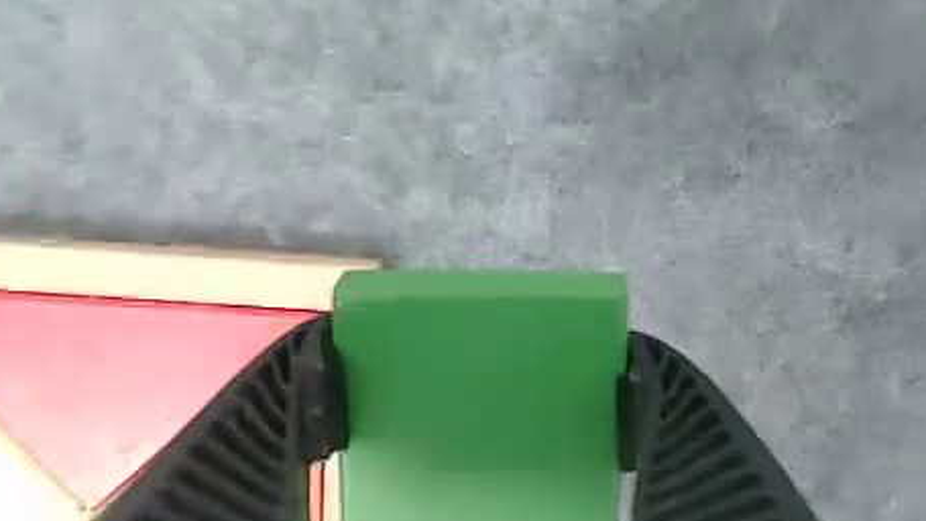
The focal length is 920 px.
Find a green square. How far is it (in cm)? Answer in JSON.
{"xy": [481, 371], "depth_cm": 12.5}
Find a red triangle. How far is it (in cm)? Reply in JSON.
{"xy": [92, 381], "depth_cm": 19.7}
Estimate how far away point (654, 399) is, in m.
0.11
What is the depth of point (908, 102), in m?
0.20
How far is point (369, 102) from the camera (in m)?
0.20
